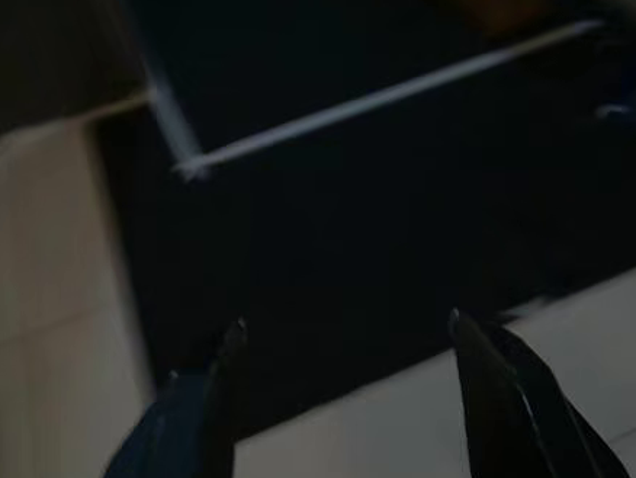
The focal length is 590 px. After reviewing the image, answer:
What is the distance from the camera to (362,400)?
2.783ft

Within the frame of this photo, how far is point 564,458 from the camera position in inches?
2.78

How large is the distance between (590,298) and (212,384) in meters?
0.932

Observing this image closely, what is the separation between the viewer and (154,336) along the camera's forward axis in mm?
953

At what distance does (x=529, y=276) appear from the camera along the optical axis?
943mm

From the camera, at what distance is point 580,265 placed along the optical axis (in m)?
0.947

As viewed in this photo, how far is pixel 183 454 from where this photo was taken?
70 mm

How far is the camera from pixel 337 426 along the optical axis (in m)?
0.829

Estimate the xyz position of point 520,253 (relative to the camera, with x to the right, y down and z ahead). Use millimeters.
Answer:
(330, 24, 974)

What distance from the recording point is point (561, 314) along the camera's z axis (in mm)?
894

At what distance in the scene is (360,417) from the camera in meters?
0.832

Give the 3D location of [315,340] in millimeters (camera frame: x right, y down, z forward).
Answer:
(-3, 158, 915)

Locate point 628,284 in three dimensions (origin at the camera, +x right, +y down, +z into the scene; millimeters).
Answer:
(475, 69, 915)
